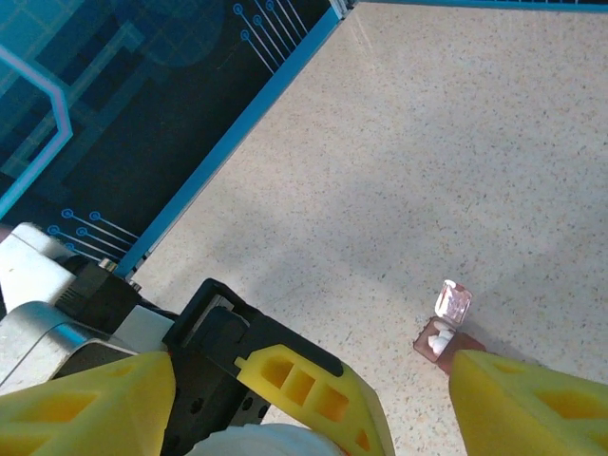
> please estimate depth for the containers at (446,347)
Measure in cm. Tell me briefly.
The depth of the containers at (446,347) is 33.9 cm.
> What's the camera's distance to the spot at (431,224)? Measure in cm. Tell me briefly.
In this image, the depth of the spot at (431,224) is roughly 42.5 cm.
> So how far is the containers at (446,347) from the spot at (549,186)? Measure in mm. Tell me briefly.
Going straight from the containers at (446,347) to the spot at (549,186) covers 198 mm.
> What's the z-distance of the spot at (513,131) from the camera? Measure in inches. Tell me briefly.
The spot at (513,131) has a depth from the camera of 16.7 in.
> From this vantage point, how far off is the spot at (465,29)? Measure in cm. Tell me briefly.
The spot at (465,29) has a depth from the camera of 53.6 cm.
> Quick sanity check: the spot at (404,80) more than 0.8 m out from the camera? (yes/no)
no
